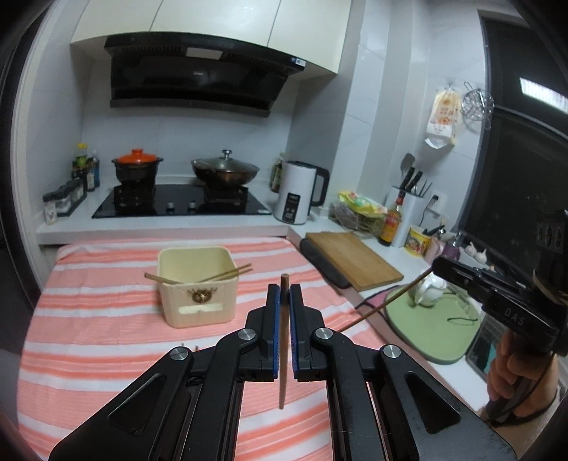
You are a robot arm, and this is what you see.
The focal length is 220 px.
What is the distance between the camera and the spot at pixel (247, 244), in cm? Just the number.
76.4
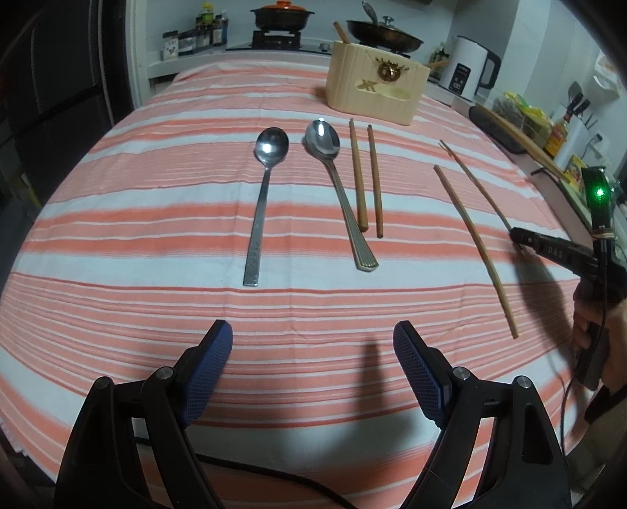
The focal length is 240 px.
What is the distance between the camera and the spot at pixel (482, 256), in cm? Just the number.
19.4
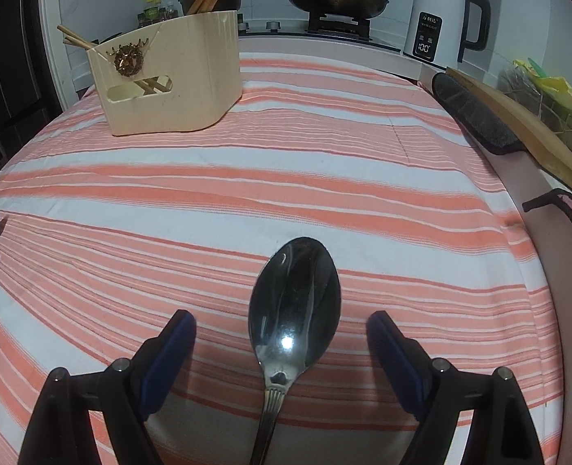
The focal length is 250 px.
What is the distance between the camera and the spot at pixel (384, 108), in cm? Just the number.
27.7
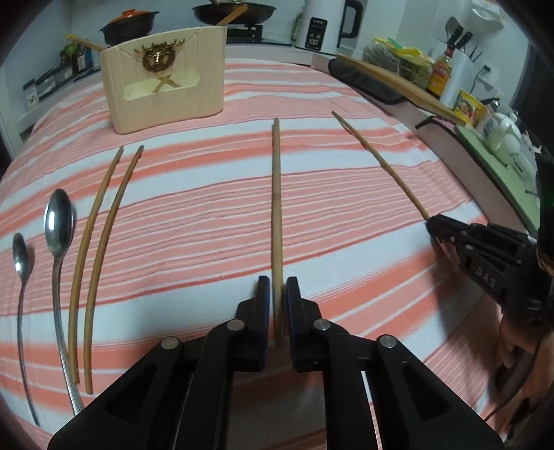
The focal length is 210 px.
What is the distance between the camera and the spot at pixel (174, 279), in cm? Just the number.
11.8
